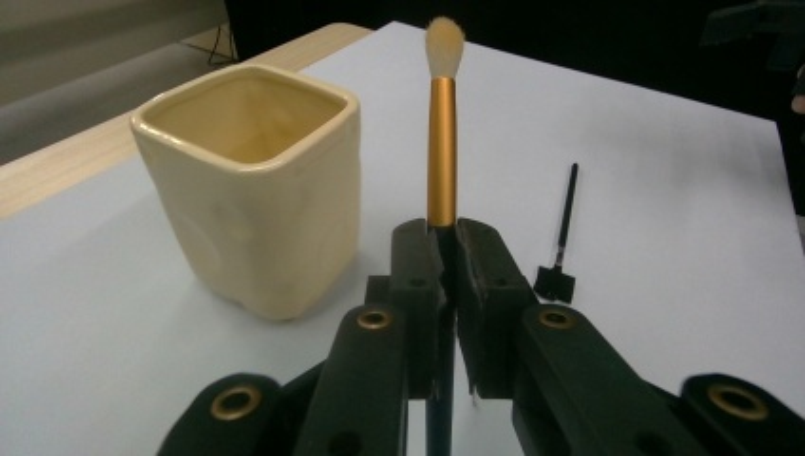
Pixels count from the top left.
### Horizontally in the image, is the cream square cup located at (247,137) on the left or the right of the black brush located at (555,284)?
(A) left (B) right
A

### Is the cream square cup located at (247,137) too wide for the robot's fingers, which open to 20 cm?
(A) No (B) Yes
A

### Which way, up or down in the image, would the cream square cup located at (247,137) have to slide to end up at the black brush located at (555,284)?
(A) up (B) down
B

